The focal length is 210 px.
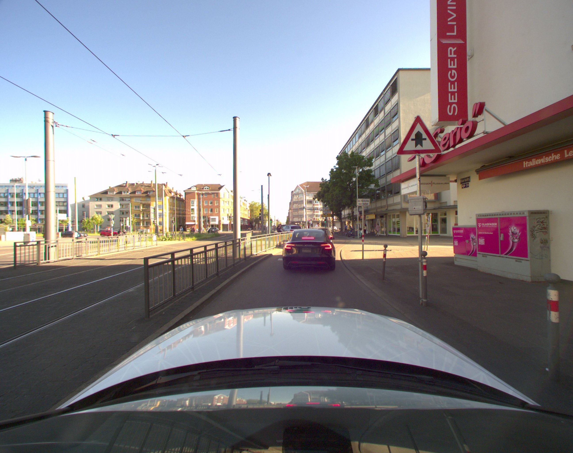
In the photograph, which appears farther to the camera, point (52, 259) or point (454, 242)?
point (52, 259)

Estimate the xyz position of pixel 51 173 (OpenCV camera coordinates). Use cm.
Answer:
(-1037, -222, 929)

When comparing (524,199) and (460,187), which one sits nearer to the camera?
(524,199)

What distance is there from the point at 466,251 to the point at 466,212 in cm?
140

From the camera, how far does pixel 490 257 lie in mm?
6150

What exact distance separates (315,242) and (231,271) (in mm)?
2786

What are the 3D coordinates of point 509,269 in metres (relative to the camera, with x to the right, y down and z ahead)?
(5.76, 1.14, 5.65)

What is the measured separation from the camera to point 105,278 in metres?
6.25

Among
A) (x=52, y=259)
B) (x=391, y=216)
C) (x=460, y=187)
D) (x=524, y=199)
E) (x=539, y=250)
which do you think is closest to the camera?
(x=539, y=250)

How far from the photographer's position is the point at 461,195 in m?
7.79

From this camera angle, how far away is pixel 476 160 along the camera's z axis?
6476 millimetres

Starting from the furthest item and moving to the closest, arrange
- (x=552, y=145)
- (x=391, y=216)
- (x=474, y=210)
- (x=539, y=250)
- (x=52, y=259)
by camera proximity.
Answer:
(x=391, y=216) → (x=52, y=259) → (x=474, y=210) → (x=539, y=250) → (x=552, y=145)

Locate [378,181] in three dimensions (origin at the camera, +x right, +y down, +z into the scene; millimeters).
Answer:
(13042, -6368, 31697)

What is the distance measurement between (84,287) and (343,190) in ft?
91.4

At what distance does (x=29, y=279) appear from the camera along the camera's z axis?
618cm

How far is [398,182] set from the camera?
9.50 meters

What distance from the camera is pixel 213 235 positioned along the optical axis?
3251cm

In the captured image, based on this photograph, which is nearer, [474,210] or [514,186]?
[514,186]

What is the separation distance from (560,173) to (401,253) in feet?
22.0

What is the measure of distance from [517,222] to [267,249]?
10.1m

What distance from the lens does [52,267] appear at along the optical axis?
26.8 ft

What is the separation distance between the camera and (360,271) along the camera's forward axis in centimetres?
693

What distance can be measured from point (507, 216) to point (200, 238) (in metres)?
26.3
